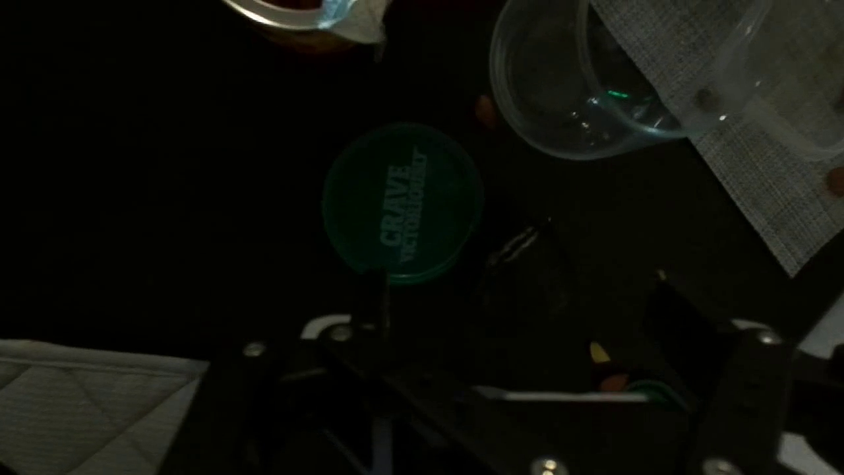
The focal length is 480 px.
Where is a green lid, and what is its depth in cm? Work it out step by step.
Pixel: (403, 193)
Endpoints: (359, 272), (441, 132)
Apparent span = √((441 - 359)² + (272 - 132)²) = 162 px
Actual span ≈ 8.7 cm
Distance from the camera = focal length × actual span / apparent span = 480 × 8.7 / 162 = 25.8 cm
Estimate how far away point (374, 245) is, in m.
0.265
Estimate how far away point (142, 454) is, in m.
0.258
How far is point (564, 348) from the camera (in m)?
0.293
